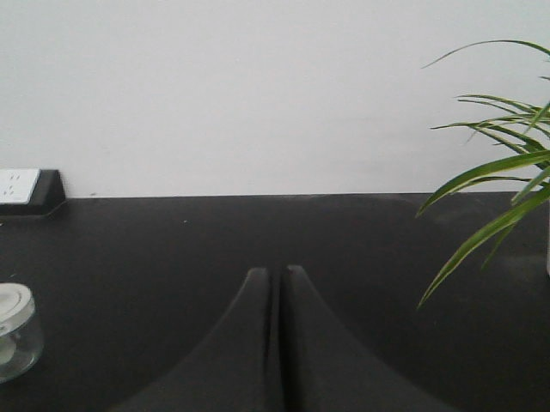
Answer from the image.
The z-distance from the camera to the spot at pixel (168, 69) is 0.82 m.
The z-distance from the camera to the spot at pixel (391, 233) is 0.75 m.
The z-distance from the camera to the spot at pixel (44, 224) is 0.80 m.
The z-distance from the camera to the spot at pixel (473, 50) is 0.83 m.
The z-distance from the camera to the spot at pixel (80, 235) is 0.75 m.
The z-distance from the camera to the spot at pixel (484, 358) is 0.48 m.
